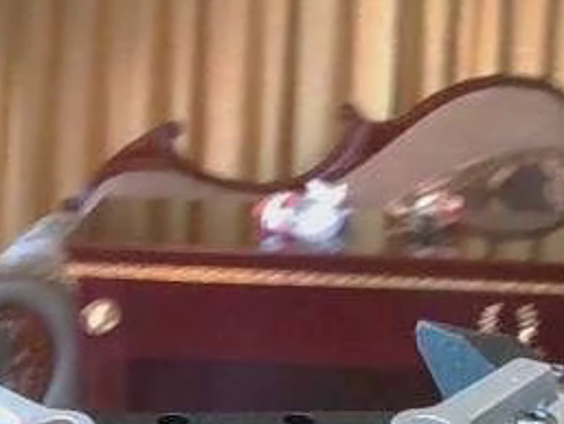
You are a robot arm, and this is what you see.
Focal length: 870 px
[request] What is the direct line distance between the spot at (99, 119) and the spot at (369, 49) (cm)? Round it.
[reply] Just about 105 cm.
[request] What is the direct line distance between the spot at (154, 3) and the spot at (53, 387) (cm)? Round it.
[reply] Just about 176 cm.
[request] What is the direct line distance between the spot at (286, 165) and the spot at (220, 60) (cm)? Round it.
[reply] Just about 47 cm.
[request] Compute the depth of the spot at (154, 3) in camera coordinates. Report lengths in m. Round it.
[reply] That's 3.17 m.
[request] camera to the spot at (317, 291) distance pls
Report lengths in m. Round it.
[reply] I'd say 1.17 m.
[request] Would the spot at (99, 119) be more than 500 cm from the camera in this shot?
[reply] no
